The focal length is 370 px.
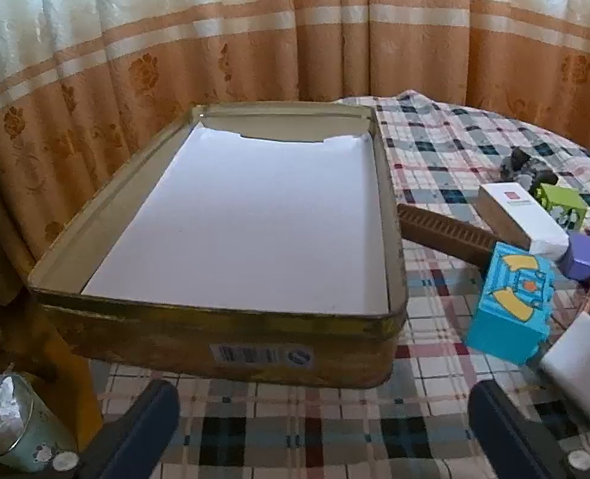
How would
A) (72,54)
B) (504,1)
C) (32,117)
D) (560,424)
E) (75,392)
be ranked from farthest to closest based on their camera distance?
(75,392)
(32,117)
(72,54)
(504,1)
(560,424)

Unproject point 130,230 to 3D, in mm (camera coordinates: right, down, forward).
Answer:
(-128, -9, 266)

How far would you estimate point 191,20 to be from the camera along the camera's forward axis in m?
0.587

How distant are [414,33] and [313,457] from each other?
67.5 centimetres

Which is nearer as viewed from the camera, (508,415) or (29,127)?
(508,415)

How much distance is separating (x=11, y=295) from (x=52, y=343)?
321mm

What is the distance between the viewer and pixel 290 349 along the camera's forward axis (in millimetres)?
147

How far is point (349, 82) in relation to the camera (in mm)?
649

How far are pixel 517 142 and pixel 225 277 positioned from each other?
393 millimetres

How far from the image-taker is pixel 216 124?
0.387 meters

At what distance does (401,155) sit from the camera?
368mm

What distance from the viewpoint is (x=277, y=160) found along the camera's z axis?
13.73 inches

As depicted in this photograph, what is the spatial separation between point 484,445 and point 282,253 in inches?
6.86

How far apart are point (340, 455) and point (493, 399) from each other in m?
0.077

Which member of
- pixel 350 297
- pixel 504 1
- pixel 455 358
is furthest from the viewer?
pixel 504 1

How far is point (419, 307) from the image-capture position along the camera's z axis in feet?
0.681

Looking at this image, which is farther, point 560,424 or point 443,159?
point 443,159

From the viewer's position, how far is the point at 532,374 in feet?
0.514

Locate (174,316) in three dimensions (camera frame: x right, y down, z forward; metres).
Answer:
(-0.050, 0.030, 0.143)

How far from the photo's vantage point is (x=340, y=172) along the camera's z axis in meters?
0.323

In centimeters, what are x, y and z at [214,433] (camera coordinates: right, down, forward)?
(-3.8, 8.6, 14.6)

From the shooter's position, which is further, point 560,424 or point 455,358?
point 455,358
